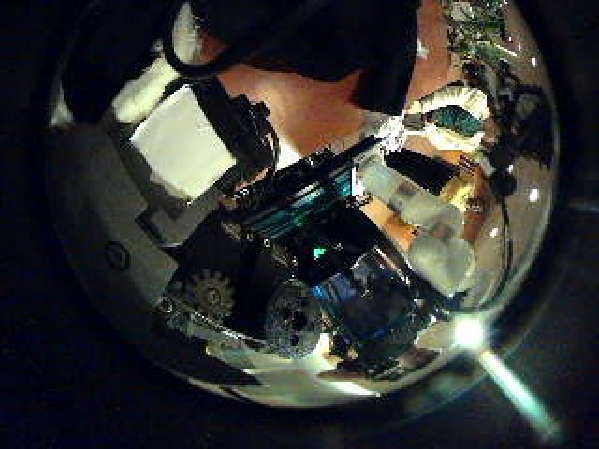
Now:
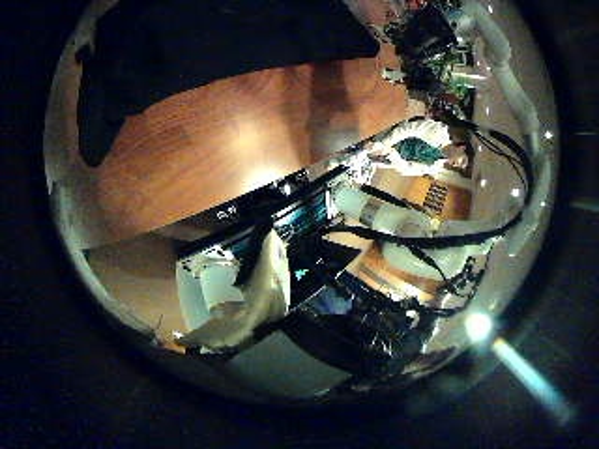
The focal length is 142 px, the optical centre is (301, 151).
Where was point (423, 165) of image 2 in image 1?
[461, 137]
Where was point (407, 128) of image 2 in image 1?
[449, 94]
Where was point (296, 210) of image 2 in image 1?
[316, 190]
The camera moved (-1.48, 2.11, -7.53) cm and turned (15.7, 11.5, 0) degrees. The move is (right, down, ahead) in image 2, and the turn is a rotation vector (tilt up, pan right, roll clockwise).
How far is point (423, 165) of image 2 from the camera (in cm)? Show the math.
In image 1: (461, 137)
Lens distortion: too large to triangulate
Estimated depth ≈ 90.1 cm
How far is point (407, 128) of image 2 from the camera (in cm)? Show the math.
In image 1: (449, 94)
Lens distortion: too large to triangulate
Estimated depth ≈ 83.4 cm
